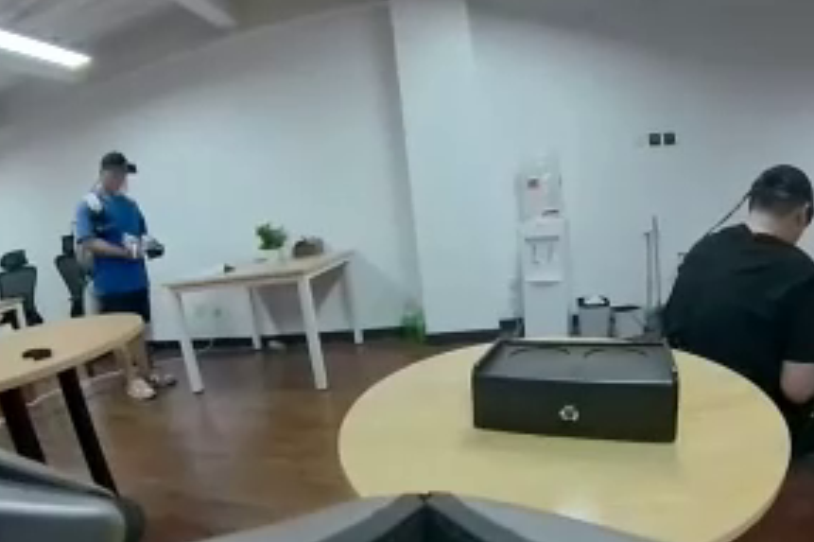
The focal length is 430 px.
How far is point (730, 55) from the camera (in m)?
2.56
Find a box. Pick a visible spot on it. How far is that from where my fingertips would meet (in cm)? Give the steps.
Where the fingertips would meet: pixel (393, 492), depth ≈ 10.7 cm
Box: pixel (577, 393), depth ≈ 47.1 cm
Ahead = object depth − fingertip depth = 47.1 − 10.7 = 36.4 cm
Right of the fingertips ≈ 18.9 cm
Down from the fingertips ≈ 6.4 cm
Distance = √(ahead² + right² + down²) = √(36.4² + 18.9² + 6.4²) = 41.5 cm
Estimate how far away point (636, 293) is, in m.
2.99
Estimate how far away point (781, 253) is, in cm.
96.0
